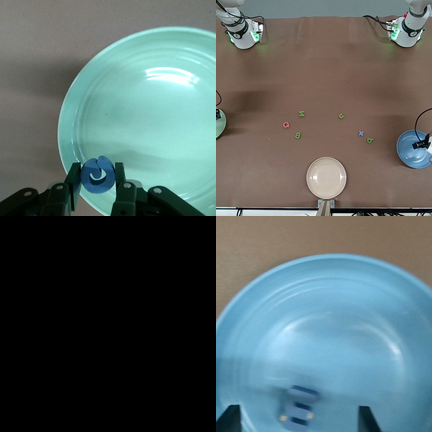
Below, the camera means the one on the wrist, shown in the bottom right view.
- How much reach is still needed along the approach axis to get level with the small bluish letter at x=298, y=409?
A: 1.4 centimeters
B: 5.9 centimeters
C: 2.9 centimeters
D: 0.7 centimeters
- C
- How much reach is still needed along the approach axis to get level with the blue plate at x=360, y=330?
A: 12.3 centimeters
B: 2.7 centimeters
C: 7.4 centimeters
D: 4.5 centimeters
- B
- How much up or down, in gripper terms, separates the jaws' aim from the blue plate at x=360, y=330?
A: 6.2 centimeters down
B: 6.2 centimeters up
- B
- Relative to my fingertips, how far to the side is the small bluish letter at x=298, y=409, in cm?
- 0.2 centimeters left
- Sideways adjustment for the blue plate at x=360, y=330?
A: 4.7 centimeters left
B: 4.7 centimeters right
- B
